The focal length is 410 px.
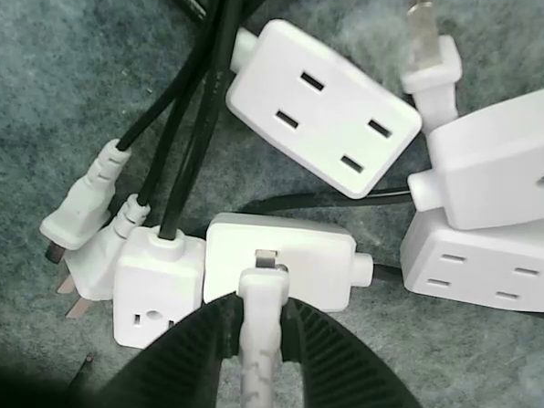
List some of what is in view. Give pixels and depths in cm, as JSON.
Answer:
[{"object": "white plastic outlet block", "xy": [315, 261], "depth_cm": 14.3}, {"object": "white two-prong plug", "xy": [265, 288], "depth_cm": 11.7}]

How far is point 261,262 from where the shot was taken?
13.9 cm

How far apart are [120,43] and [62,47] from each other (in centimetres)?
1.9

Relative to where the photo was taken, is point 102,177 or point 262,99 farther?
point 102,177

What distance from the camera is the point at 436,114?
0.12 metres

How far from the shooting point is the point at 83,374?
22.3 cm

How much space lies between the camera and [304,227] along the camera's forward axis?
0.14 meters

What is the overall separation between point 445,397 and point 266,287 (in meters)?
0.12

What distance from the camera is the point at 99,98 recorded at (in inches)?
5.24

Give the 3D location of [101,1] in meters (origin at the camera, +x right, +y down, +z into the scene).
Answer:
(-0.048, -0.057, 0.118)

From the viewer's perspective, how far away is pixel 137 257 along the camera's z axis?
145 mm

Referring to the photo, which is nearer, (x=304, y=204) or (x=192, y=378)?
(x=192, y=378)

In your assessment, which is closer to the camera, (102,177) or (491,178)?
(491,178)

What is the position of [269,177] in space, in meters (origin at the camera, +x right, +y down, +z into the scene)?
(-0.001, -0.009, 0.144)

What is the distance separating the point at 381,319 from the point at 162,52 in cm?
12.6

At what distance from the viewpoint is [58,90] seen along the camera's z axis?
134mm

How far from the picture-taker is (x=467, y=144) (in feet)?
0.37
